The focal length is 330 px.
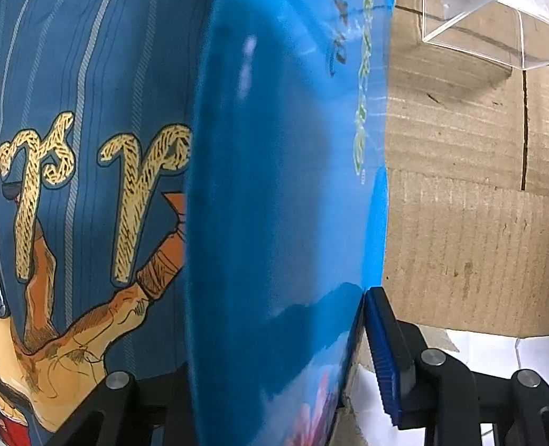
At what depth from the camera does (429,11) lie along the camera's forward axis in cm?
18.2

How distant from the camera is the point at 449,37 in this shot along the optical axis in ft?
0.59

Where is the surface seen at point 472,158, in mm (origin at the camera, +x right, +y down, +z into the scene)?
(137, -44, 193)

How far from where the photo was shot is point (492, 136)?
191mm

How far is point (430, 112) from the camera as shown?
0.631ft

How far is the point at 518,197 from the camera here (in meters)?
0.19

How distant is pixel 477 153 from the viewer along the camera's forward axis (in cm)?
19.3

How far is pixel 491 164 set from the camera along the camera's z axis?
0.19 m

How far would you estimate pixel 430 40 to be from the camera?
18.6 cm

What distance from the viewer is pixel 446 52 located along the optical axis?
0.19 m

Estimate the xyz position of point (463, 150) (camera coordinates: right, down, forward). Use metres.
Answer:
(0.130, -0.050, 0.193)

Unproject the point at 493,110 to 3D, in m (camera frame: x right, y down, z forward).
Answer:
(0.161, -0.084, 0.190)
